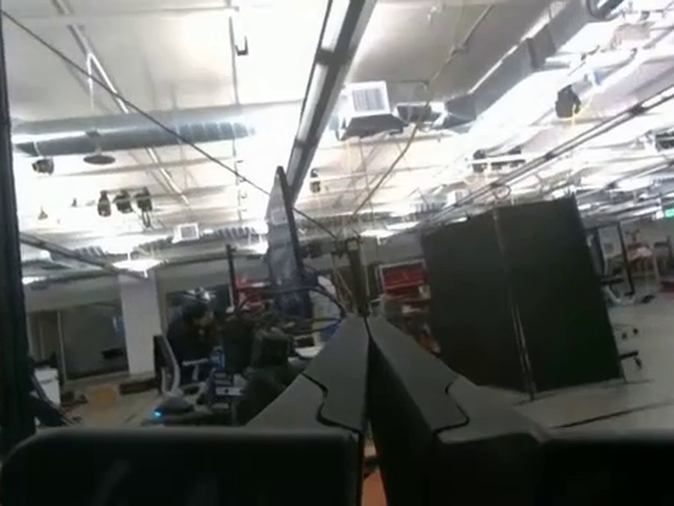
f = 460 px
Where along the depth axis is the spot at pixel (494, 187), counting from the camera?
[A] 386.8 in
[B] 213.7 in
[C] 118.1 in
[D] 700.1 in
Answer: [B] 213.7 in
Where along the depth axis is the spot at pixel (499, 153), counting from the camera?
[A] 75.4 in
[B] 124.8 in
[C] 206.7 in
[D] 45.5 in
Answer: [C] 206.7 in
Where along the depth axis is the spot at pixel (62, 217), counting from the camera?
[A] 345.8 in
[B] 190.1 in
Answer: [B] 190.1 in
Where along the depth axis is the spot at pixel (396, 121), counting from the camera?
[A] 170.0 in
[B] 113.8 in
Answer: [A] 170.0 in
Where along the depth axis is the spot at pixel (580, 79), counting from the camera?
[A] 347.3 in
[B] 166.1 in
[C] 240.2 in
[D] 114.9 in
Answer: [B] 166.1 in
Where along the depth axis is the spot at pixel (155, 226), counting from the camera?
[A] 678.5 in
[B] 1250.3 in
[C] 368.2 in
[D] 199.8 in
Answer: [D] 199.8 in
